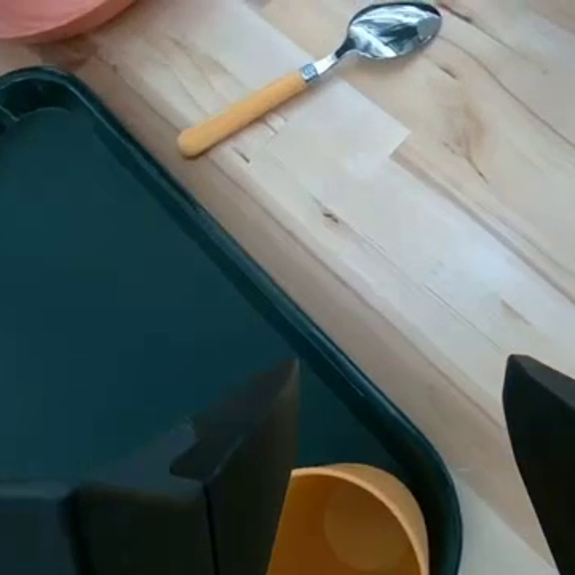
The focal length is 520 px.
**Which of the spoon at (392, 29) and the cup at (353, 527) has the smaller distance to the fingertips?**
The cup

